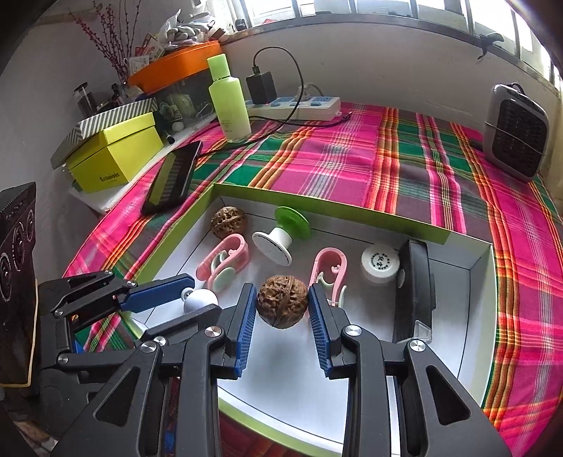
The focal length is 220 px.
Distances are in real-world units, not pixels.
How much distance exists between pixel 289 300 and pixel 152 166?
401 millimetres

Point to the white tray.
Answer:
[486,292]

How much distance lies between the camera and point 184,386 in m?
0.049

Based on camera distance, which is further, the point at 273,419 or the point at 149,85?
the point at 149,85

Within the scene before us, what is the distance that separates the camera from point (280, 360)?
12.1 cm

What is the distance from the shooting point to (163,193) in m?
0.265

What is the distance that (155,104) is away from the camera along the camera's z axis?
391 mm

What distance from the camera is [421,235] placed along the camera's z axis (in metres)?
0.127

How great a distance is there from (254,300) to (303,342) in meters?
0.046

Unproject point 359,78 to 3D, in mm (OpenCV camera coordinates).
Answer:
(186, -367, 379)

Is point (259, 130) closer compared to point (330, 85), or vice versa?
point (259, 130)

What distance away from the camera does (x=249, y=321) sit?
3.76 inches

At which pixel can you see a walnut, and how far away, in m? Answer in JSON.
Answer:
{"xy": [282, 304], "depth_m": 0.109}

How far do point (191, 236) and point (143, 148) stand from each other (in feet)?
1.156

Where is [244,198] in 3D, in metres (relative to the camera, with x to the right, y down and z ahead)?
(-0.033, -0.035, 0.194)

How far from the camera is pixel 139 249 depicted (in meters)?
0.217

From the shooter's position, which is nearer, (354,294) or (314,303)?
(314,303)

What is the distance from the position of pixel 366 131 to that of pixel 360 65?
246 mm

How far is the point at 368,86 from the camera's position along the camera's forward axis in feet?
1.263
